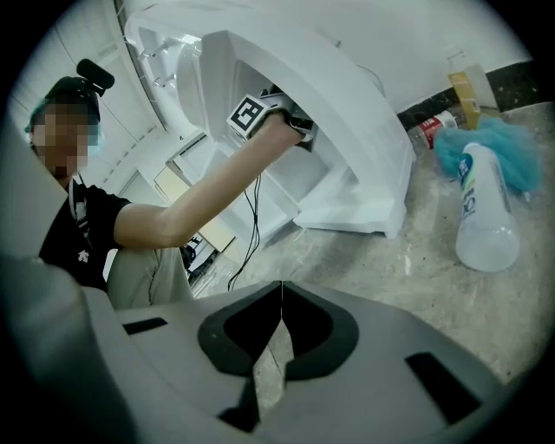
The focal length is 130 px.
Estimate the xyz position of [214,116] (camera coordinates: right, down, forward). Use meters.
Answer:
(-0.153, -0.245, 0.245)

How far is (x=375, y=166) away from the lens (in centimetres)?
14.1

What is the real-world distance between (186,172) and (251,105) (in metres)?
0.762

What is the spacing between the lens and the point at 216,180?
198mm

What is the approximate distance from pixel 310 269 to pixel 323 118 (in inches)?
10.69

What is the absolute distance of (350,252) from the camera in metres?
0.217

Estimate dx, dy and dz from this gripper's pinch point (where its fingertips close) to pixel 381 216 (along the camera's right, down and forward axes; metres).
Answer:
(0.151, -0.058, 0.051)

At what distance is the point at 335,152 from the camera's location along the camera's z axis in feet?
1.116

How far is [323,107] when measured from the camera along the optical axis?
0.427ft

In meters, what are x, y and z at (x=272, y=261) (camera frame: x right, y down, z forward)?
(-0.022, 0.144, 0.442)

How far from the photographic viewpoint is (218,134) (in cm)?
32.4

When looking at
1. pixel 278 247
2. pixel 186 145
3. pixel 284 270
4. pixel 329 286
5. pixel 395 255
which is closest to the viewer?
pixel 395 255

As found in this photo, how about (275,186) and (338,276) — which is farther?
(275,186)

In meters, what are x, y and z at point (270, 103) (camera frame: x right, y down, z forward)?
(-0.013, -0.193, 0.175)

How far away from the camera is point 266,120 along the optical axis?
19.1 centimetres

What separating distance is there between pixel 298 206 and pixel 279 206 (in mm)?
61

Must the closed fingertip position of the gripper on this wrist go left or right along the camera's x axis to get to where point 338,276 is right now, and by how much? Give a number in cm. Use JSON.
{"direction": "right", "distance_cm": 10.8}

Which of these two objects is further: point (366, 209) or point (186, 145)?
point (186, 145)

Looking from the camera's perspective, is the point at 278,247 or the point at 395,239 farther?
the point at 278,247

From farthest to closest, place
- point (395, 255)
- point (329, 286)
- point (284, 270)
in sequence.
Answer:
point (284, 270), point (329, 286), point (395, 255)

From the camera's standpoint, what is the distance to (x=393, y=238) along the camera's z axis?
164 mm

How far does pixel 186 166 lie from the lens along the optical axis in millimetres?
702

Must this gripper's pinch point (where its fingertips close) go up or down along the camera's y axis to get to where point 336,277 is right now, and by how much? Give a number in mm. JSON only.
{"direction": "down", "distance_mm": 47}

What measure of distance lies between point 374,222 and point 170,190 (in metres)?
2.791

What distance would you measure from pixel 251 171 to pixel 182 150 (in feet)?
2.760

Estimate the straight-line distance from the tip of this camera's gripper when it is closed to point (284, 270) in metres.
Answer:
0.252

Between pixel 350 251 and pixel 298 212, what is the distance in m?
0.235
